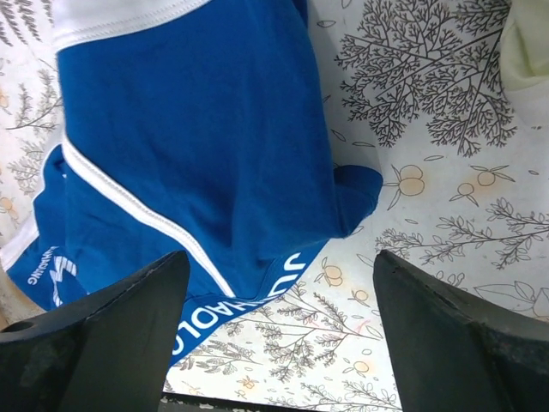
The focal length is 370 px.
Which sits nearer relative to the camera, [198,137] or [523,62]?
[523,62]

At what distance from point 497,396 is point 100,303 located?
8.6 cm

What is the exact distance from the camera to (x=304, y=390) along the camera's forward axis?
0.256 m

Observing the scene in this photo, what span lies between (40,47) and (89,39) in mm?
85

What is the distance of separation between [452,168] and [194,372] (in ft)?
0.822

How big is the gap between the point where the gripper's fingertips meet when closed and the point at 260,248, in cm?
2.0

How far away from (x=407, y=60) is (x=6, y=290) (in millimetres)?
408

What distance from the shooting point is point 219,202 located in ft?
0.561

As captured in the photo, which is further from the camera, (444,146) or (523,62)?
(444,146)

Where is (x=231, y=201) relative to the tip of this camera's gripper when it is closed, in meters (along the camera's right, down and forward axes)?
(-0.022, -0.022, 0.021)

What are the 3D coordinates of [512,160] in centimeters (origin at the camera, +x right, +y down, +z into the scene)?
(9.7, -1.8, 14.8)

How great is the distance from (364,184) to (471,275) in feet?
0.232

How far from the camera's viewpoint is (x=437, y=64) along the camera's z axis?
0.473 feet

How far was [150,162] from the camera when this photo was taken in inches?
6.75

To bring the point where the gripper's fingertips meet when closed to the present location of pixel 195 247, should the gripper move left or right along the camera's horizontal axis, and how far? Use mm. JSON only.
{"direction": "left", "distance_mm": 41}

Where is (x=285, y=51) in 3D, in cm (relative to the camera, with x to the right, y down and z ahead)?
(0.4, -5.9, 14.3)

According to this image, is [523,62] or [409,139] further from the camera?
[409,139]

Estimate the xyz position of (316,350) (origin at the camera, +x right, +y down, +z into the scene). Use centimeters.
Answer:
(2.7, 9.3, 23.5)

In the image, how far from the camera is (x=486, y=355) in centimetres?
6.4

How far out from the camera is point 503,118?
0.143 meters

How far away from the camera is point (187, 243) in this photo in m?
0.182

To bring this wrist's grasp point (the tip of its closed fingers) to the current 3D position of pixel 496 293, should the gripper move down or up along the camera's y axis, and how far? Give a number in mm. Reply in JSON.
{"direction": "down", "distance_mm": 21}

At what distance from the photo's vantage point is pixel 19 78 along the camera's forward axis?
0.235m

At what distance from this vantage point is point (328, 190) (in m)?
0.145

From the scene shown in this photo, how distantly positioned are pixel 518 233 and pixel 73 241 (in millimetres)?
214
